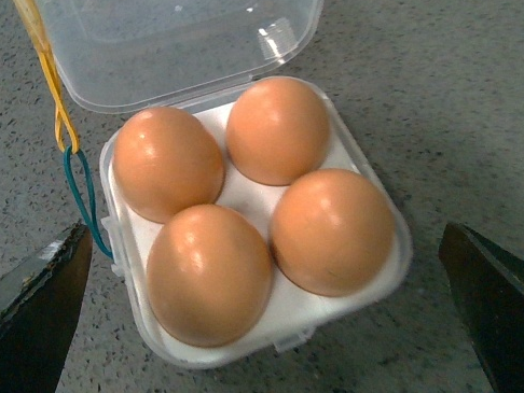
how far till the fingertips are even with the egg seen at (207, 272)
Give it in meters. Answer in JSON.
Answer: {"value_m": 0.014}
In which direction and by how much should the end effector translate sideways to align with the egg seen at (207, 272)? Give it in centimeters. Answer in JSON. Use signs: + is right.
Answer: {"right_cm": -1.2}
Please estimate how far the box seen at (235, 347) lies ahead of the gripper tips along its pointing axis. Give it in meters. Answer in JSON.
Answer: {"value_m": 0.010}
